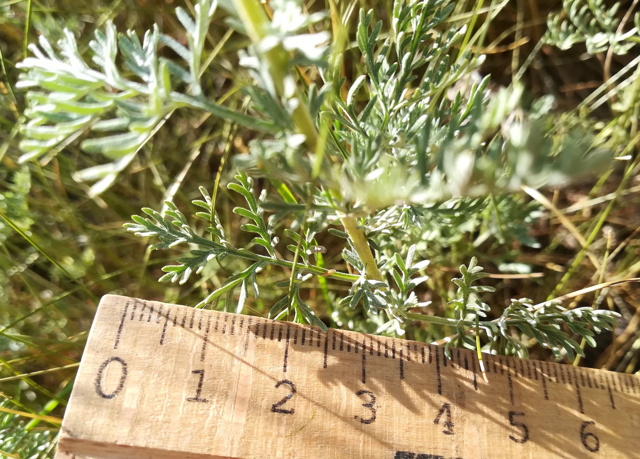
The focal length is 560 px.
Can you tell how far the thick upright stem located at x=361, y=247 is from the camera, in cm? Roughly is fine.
~7 cm.
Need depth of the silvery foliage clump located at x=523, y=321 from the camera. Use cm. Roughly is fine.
~8 cm.
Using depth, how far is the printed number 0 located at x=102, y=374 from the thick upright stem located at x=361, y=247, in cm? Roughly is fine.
~4 cm.
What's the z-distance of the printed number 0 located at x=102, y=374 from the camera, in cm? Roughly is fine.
~8 cm.
